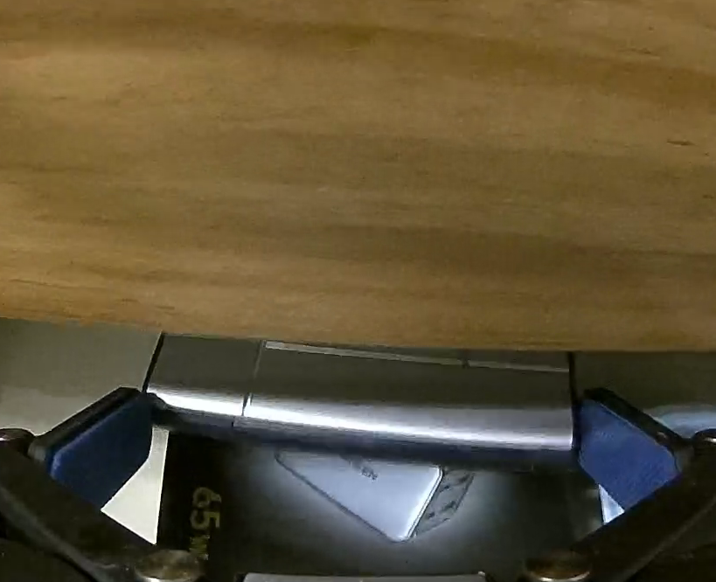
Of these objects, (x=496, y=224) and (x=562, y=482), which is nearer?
(x=496, y=224)

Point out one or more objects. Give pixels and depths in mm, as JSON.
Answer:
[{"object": "silver flat case", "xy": [364, 419], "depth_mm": 134}]

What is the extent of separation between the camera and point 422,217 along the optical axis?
71 millimetres

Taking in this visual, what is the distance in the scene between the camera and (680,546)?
0.070m

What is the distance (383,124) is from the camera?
0.063m

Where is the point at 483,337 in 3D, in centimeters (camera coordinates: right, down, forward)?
(1.7, 0.6, 8.6)

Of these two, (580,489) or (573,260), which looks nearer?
(573,260)

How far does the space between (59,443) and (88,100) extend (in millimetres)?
65

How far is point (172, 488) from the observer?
0.157 meters

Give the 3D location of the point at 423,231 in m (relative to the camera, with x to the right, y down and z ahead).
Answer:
(0.007, -0.007, 0.073)

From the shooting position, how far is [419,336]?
3.42 inches

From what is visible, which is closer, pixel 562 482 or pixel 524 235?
pixel 524 235

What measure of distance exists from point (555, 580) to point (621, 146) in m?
0.046

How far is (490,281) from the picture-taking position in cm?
7.8

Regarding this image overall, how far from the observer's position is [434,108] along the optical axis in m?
0.061

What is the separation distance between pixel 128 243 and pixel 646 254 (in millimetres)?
63

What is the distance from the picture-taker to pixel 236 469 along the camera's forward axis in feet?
0.524

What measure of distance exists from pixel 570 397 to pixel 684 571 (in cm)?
7.5
